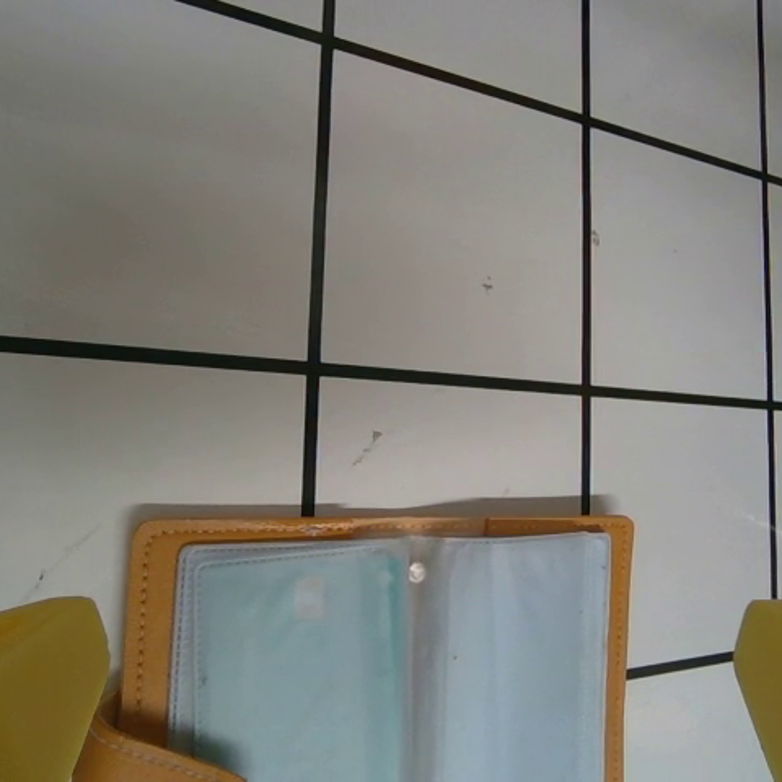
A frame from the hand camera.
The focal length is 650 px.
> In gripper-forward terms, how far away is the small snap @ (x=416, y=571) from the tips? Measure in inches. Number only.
2.9
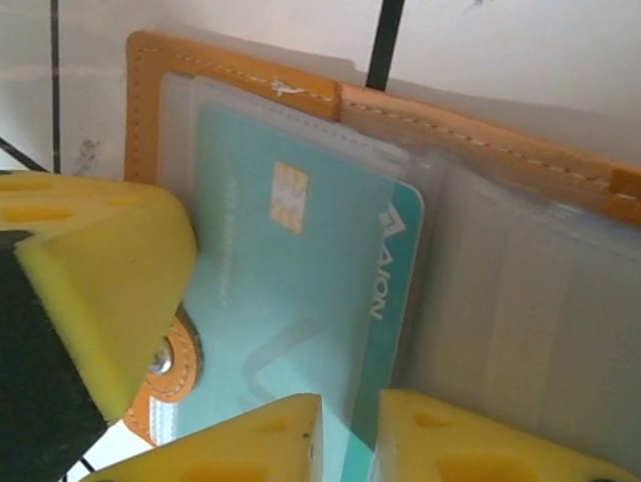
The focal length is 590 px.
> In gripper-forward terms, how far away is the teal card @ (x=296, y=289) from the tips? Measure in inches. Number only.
0.7
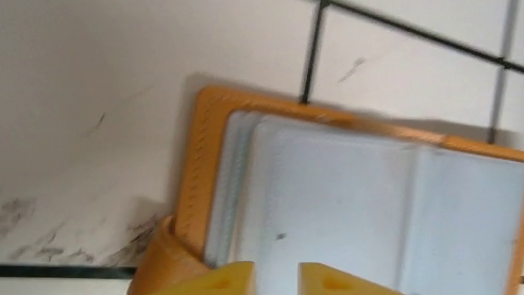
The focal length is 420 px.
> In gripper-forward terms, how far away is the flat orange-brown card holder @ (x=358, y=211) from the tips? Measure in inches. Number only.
2.2
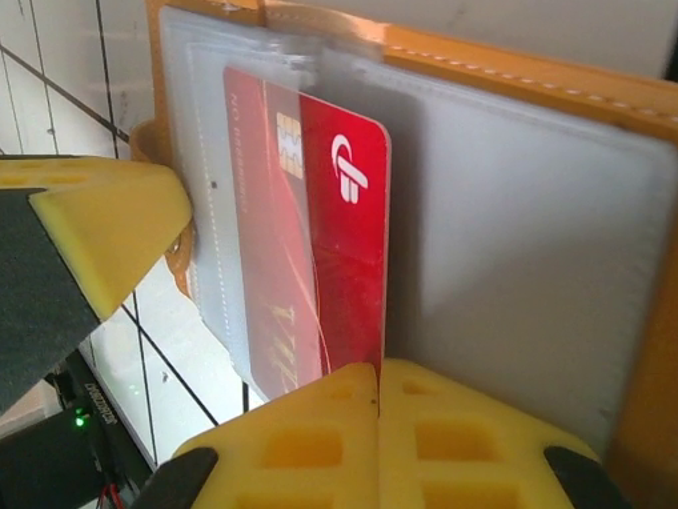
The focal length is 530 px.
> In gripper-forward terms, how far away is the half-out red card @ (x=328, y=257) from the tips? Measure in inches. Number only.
0.5
